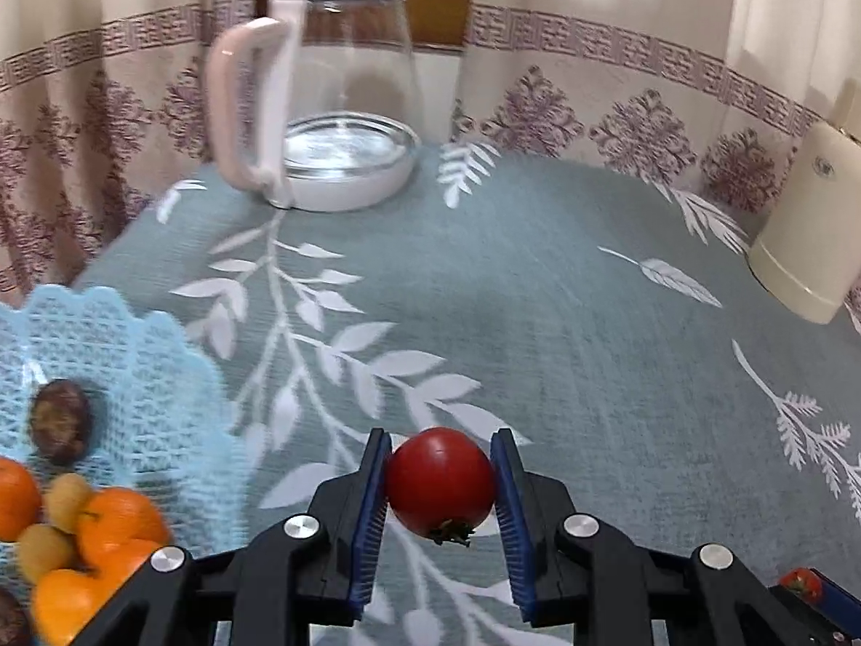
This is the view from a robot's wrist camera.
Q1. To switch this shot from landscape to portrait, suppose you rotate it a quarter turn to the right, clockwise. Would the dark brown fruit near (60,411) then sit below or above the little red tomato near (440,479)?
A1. above

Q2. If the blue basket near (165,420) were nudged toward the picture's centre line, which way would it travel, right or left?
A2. right

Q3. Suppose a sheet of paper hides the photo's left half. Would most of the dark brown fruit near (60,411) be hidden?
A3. yes

